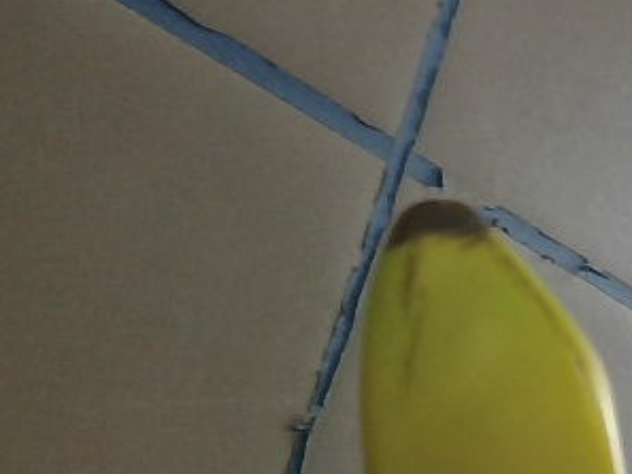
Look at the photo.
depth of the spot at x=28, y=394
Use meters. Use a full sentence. The spot at x=28, y=394 lies at roughly 0.309 meters from the camera.
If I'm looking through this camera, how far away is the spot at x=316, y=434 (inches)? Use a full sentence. The z-distance from the camera to the spot at x=316, y=434 is 14.6 inches.
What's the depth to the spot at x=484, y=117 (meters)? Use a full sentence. From the lens, the spot at x=484, y=117 is about 0.413 meters away.
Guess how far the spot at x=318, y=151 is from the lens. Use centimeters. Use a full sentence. Looking through the camera, the spot at x=318, y=151 is about 36.5 centimeters away.
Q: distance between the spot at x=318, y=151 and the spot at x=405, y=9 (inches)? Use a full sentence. From the spot at x=318, y=151 to the spot at x=405, y=9 it is 2.7 inches.
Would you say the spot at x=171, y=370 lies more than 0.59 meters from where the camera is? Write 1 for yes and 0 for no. 0
